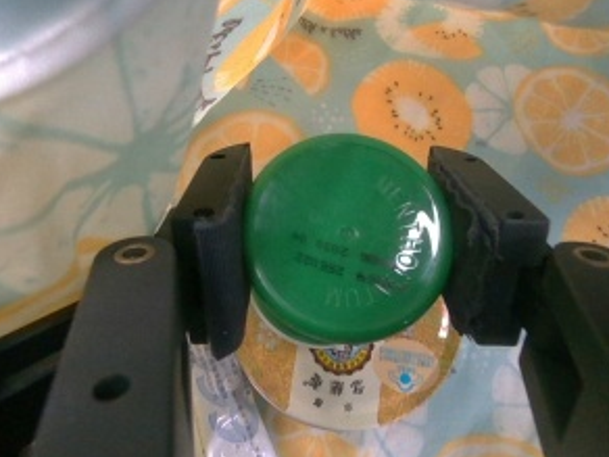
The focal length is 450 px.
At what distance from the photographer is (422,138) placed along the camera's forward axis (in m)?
0.18

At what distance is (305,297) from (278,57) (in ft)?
0.45

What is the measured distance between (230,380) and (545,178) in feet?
0.45

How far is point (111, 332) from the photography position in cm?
5.8

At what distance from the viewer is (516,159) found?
0.18 meters

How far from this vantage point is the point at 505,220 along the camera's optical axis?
0.239ft

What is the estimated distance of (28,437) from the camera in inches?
2.56

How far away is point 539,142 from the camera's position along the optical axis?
179 mm

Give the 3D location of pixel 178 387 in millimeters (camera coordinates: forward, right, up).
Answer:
(52, -15, -18)

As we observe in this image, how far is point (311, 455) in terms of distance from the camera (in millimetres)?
141

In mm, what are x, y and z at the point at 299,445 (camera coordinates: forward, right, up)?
(142, -2, -68)

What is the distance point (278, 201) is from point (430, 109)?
0.12m

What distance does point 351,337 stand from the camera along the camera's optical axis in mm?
73

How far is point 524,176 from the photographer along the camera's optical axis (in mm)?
174

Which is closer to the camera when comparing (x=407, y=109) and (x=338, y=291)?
(x=338, y=291)

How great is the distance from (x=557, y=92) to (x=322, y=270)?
0.16 metres

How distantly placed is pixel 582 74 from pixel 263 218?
0.588ft

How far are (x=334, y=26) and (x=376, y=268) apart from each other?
0.482 feet

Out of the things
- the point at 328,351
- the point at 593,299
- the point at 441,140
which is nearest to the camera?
the point at 593,299

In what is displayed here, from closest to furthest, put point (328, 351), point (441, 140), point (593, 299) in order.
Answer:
point (593, 299)
point (328, 351)
point (441, 140)

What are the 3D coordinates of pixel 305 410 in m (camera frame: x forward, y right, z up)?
(0.124, 0.000, -0.050)

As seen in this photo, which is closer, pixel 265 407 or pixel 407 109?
pixel 265 407

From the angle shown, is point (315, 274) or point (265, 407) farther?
point (265, 407)
